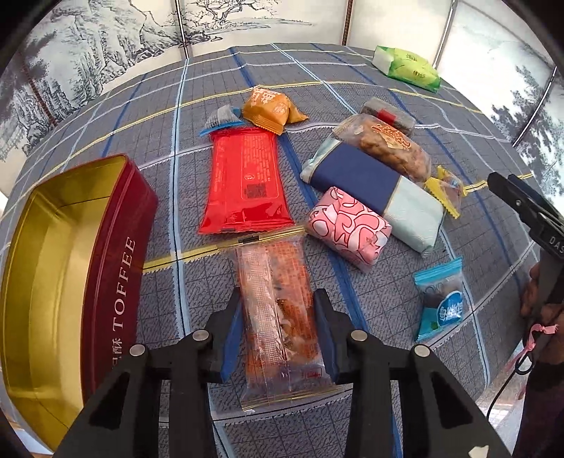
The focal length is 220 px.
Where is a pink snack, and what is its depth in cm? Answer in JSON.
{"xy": [357, 233], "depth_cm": 13.6}
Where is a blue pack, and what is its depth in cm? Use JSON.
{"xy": [439, 283], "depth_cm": 12.3}
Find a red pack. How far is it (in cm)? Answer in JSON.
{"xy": [245, 199], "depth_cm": 15.9}
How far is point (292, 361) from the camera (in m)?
0.094
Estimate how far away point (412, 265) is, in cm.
15.3
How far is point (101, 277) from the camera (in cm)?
9.2
